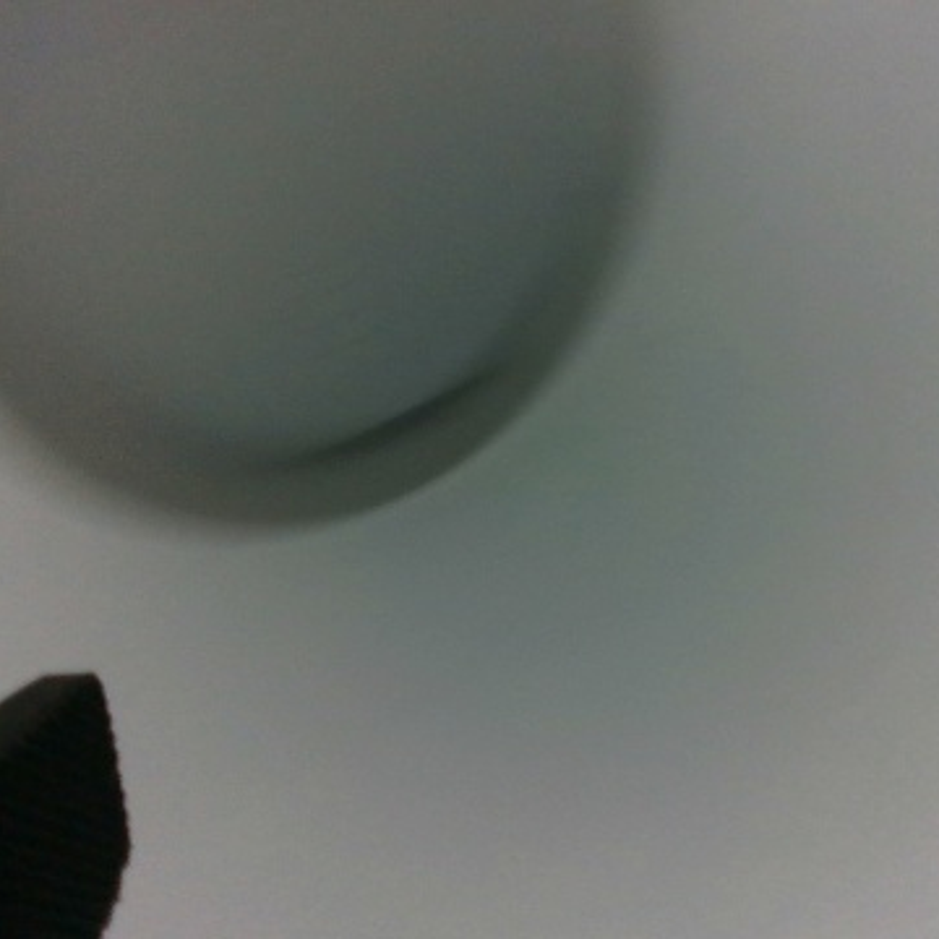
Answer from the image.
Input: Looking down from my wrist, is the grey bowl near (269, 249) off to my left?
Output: Yes
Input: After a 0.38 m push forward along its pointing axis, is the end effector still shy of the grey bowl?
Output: No
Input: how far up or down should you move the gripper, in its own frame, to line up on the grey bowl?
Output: Up: 0.020 m
